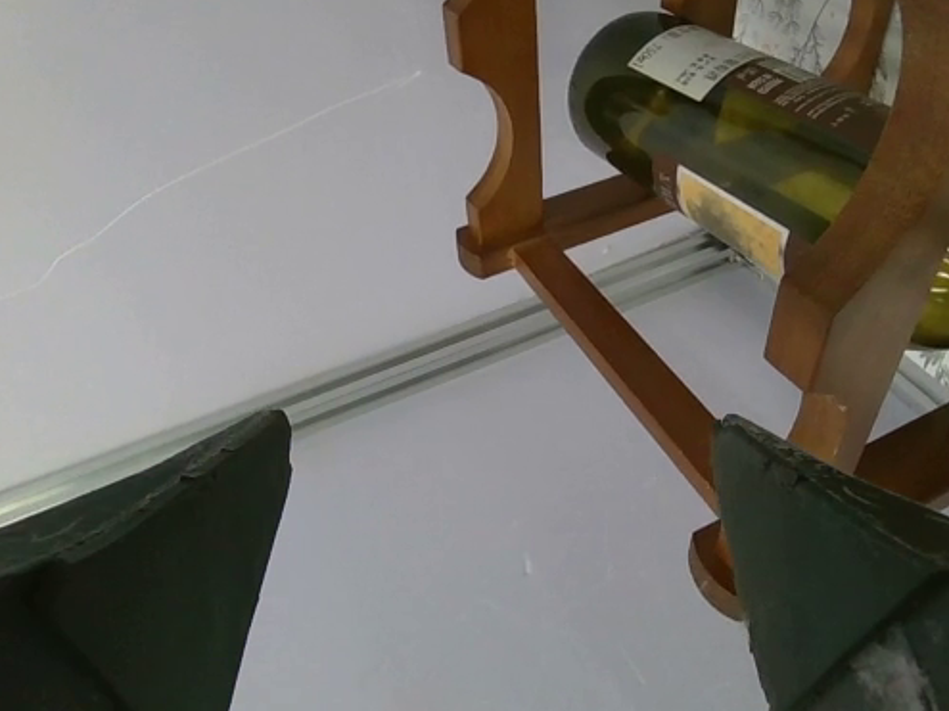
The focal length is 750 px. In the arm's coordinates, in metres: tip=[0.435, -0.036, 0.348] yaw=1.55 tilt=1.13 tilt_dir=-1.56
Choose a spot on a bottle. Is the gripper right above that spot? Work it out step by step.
Bottle: pixel (744, 138)
Going straight down, the gripper lands at: (806, 303)
Offset right in the image ≈ -0.106 m
Offset up in the image ≈ -0.050 m (measured in the arm's xy plane; from this camera angle, the point appears above the landing spot)
Image right, in the arm's axes = (cos(yaw), sin(yaw)) = (cos(1.55), sin(1.55)) = (0.021, 1.000)
Image up, in the arm's axes = (-sin(yaw), cos(yaw)) = (-1.000, 0.021)
Move = offset right * image right + offset up * image up = -0.106 * (0.021, 1.000) + (-0.050) * (-1.000, 0.021) = (0.048, -0.107) m
Target = tip + move = (0.435, -0.036) + (0.048, -0.107) = (0.483, -0.143) m
Distance to move = sqrt(0.048^2 + (-0.107)^2) = 0.117 m
Lined up (within 0.02 m)? 0.117 >= 0.02, so no
